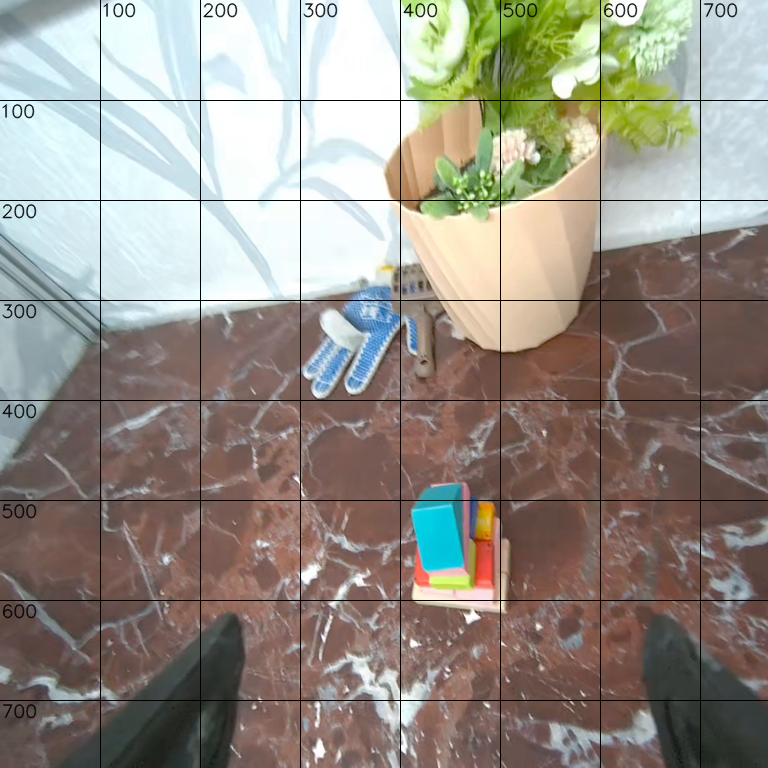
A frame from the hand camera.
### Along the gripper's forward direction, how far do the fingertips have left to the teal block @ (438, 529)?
Close to 6.3 inches.

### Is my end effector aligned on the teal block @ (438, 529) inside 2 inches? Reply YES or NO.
NO

